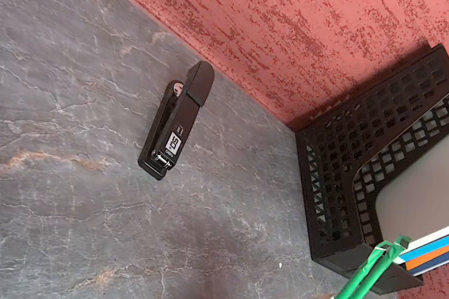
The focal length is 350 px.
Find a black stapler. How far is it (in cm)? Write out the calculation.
Location: (187, 94)
Edges: (148, 173), (202, 61)
Size in the image = √((202 − 148)² + (173 − 61)²) = 124 px
Physical size ≈ 14.7 cm
Depth = focal length × physical size / size in the image = 350 × 14.7 / 124 = 41.5 cm
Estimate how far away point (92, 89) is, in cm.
36.2
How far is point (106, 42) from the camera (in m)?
0.401
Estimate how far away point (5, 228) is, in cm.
25.4
